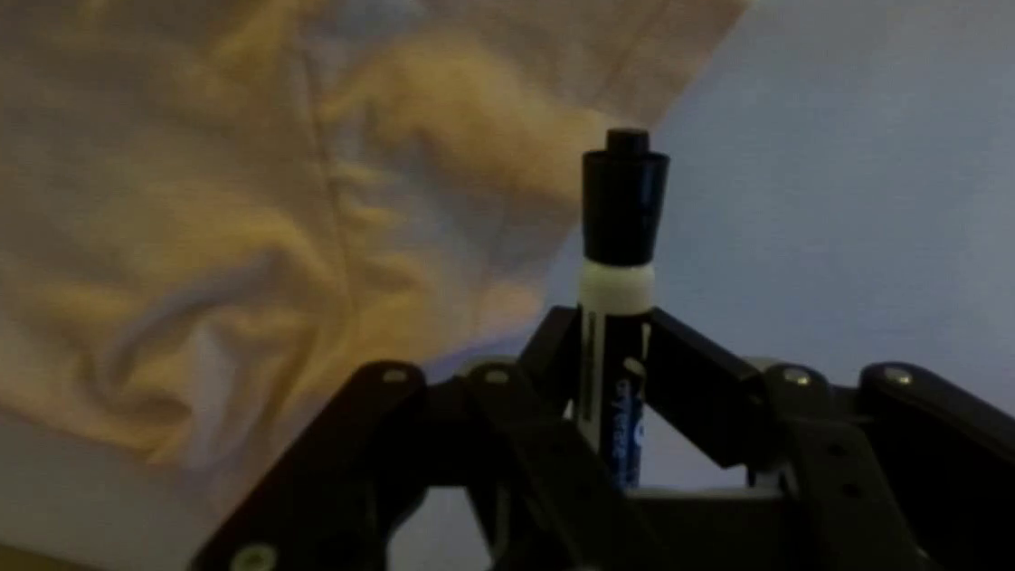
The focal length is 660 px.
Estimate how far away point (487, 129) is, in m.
0.214
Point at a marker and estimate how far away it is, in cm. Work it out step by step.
Location: (623, 169)
Endpoints: (579, 304), (650, 310)
Size in the image = √((650 − 579)² + (310 − 304)²) = 71 px
True size ≈ 1.6 cm
Distance from the camera = focal length × true size ÷ size in the image = 660 × 1.6 ÷ 71 = 14.9 cm
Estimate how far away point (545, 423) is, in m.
0.105
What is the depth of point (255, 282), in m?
0.245
